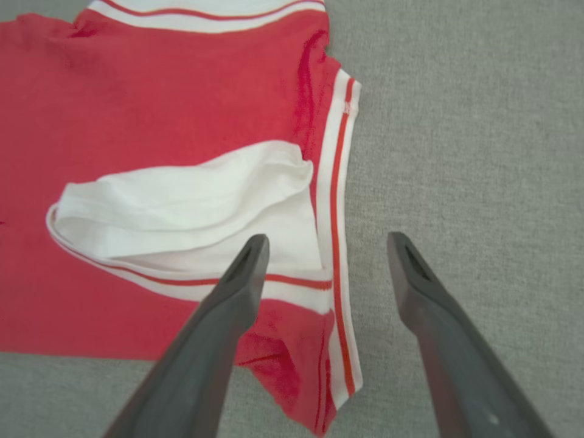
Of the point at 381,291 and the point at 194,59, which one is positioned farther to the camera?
the point at 194,59

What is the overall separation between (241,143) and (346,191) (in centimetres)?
6.4

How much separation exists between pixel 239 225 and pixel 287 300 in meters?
0.037

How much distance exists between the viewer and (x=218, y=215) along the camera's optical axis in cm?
13.7

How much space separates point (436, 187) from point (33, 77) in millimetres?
279

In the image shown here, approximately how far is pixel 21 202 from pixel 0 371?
101 mm

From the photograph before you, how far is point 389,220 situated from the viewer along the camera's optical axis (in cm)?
15.2

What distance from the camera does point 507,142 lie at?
0.151 metres

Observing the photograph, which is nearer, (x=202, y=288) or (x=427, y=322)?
(x=427, y=322)

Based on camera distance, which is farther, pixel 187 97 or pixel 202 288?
pixel 187 97

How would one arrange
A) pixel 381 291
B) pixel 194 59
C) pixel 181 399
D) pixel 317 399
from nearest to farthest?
1. pixel 181 399
2. pixel 317 399
3. pixel 381 291
4. pixel 194 59

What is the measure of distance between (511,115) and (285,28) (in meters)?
0.140

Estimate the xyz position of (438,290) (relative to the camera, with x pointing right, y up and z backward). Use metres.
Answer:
(0.038, -0.019, -0.076)

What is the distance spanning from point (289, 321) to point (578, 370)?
0.137 m

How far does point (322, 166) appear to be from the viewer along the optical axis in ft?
0.526

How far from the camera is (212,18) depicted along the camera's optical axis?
196mm

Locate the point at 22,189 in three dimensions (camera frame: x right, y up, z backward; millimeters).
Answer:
(-169, 19, -196)

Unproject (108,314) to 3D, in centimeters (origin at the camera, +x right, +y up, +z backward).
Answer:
(-9.9, -5.2, -16.9)

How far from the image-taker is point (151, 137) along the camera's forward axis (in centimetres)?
18.6

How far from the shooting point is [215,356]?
0.067 metres

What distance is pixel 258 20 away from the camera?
189mm

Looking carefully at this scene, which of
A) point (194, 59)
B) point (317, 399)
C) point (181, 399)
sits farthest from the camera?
point (194, 59)

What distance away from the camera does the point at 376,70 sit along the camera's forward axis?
0.571 ft
